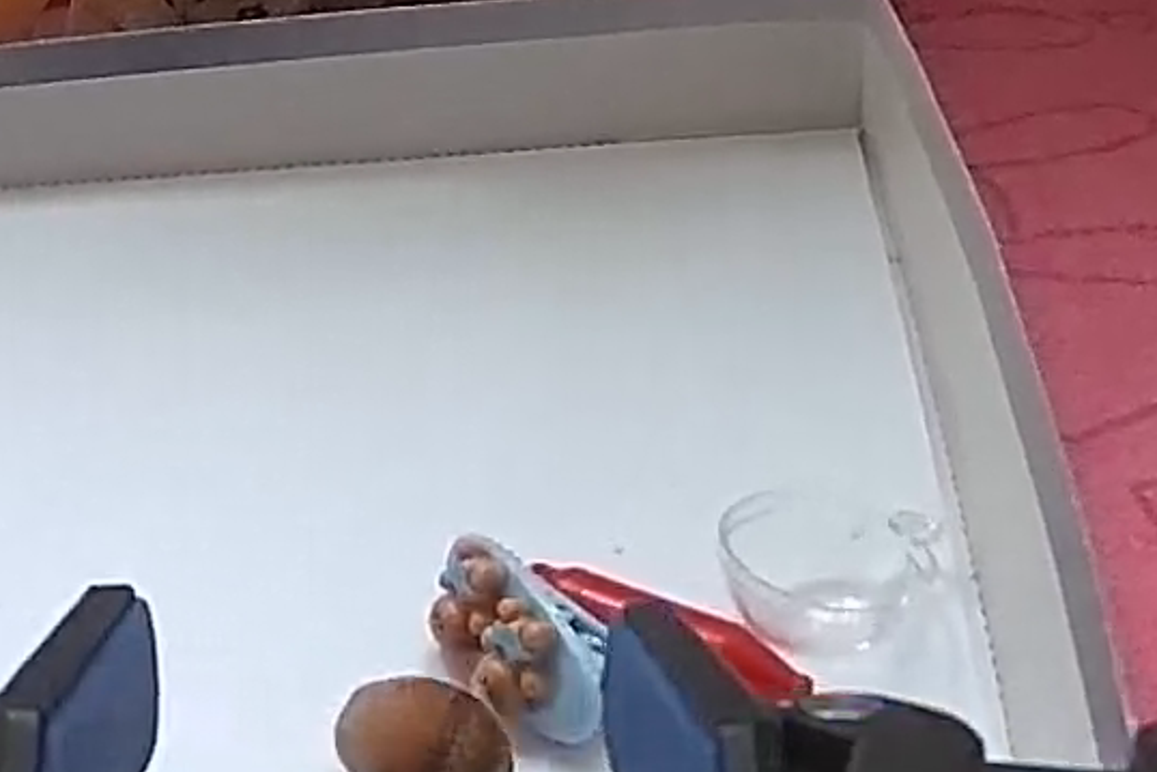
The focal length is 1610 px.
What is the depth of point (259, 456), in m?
0.27
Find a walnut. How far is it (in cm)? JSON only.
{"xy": [424, 751], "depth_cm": 19.4}
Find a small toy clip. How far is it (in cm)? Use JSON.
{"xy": [521, 637], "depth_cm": 20.6}
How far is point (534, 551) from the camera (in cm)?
24.0
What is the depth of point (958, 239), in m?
0.24
